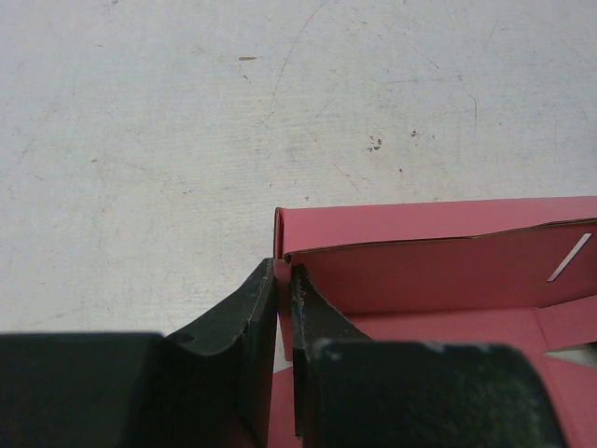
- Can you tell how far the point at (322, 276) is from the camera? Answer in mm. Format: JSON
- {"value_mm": 140}
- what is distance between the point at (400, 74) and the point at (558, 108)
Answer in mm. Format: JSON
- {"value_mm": 102}
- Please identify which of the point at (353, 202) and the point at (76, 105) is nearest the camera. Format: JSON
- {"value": "point at (353, 202)"}
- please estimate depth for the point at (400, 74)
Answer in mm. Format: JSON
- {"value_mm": 247}
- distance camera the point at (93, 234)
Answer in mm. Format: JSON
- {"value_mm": 209}
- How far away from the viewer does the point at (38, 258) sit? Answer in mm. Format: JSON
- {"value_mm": 205}
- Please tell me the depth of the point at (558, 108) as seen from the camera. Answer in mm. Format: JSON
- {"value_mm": 233}
